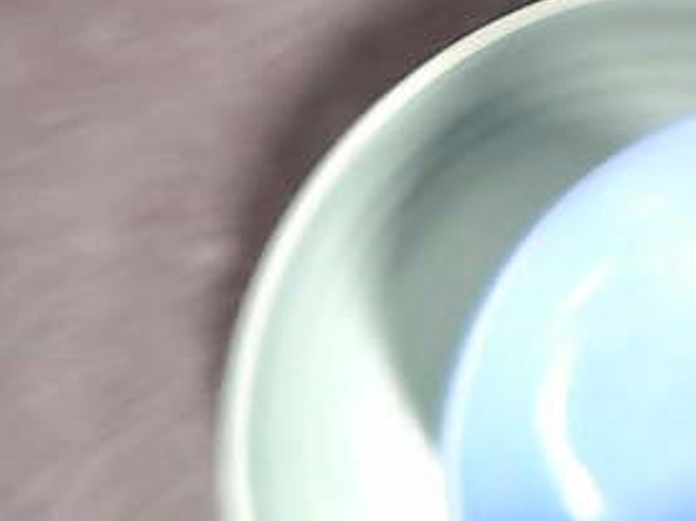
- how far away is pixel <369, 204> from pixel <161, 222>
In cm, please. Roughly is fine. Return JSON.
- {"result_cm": 5}
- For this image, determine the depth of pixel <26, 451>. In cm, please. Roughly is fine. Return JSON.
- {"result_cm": 26}
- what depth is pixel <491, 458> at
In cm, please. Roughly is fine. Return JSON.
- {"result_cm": 26}
